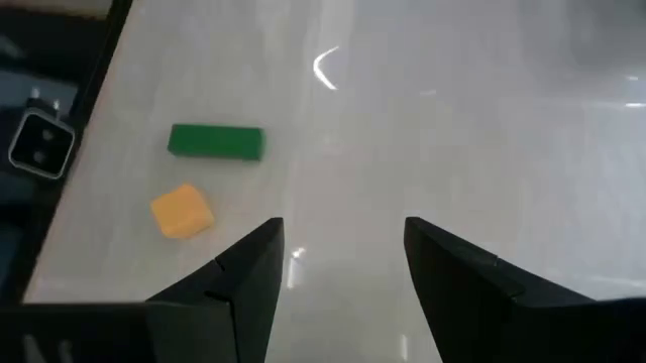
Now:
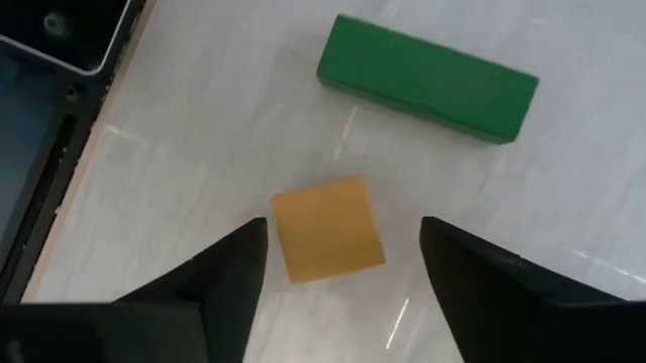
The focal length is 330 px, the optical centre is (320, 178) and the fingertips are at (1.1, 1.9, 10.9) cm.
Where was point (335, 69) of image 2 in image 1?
[178, 146]
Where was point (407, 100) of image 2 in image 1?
[209, 151]
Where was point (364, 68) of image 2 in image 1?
[188, 142]
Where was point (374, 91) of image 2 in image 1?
[194, 150]
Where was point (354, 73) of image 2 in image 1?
[184, 145]
